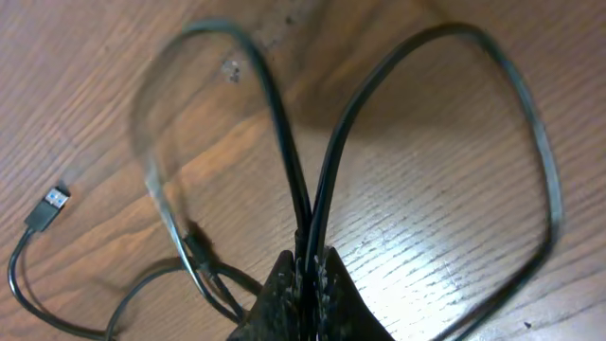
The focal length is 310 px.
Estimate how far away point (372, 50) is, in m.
0.16
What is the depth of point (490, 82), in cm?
14.5
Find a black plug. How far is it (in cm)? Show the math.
Pixel: (47, 207)
Edge pixels: (31, 228), (63, 190)
Size in the image = sqrt((63 - 31)**2 + (228 - 190)**2) = 50 px
True size ~ 3.9 cm
Depth = focal length * true size / size in the image = 310 * 3.9 / 50 = 24.2 cm
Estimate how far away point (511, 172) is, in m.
0.15
